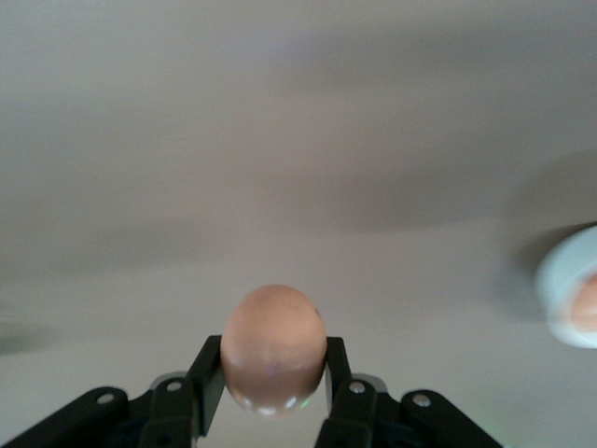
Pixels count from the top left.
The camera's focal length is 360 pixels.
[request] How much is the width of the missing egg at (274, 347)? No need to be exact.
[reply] ~4 cm
